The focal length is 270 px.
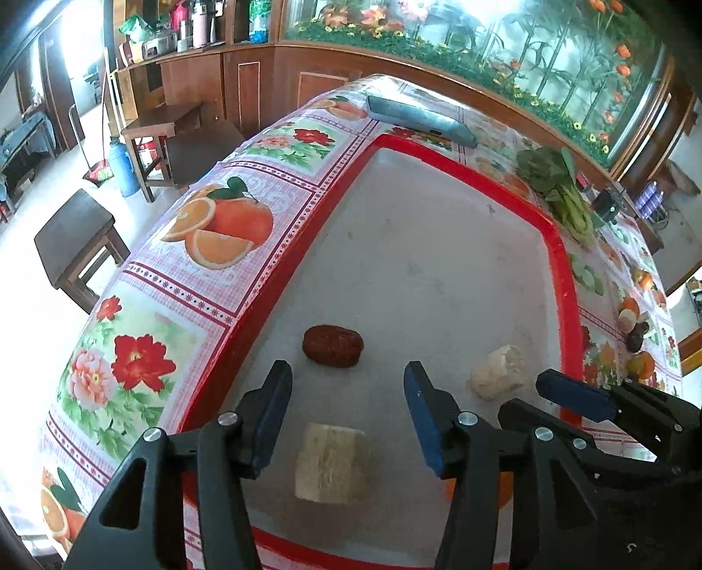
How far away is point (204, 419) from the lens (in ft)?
0.321

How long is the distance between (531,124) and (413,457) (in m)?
1.345

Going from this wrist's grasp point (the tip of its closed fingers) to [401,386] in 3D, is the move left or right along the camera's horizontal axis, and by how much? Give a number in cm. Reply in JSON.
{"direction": "right", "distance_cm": 2.9}

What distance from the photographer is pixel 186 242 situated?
15.1 centimetres

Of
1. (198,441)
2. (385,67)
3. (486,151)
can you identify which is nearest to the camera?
(198,441)

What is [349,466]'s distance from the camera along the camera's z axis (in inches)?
3.57

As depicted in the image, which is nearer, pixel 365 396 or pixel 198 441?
pixel 198 441

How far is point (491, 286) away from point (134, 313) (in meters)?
0.243

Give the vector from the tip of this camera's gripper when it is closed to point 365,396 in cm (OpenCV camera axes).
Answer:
(0.9, 1.6, 0.1)

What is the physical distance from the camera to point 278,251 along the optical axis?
0.544 ft

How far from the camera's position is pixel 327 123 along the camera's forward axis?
10.23 inches

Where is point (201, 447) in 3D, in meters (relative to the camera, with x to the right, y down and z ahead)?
(-0.042, 0.044, 0.061)

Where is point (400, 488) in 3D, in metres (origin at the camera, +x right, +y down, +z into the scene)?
(0.026, 0.096, 0.109)

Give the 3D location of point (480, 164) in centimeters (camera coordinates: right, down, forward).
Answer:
(17.6, -17.6, 29.8)

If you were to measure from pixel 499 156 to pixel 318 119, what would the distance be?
0.280 metres

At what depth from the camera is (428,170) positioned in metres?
0.232

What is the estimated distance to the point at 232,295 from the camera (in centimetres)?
14.5

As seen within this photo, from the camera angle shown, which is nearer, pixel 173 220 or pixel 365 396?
pixel 365 396

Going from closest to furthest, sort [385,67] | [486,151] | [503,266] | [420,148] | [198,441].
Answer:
[198,441] → [503,266] → [420,148] → [486,151] → [385,67]

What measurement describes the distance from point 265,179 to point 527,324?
233 mm

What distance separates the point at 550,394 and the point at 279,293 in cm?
17.2

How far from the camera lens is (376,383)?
13.6 cm

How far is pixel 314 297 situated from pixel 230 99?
4.405 feet

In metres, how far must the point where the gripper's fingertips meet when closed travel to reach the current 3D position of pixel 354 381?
0.010

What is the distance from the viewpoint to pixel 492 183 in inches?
8.56

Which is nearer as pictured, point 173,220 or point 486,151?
point 173,220

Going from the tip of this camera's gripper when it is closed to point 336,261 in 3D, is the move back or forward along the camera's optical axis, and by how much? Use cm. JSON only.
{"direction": "forward", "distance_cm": 4.0}
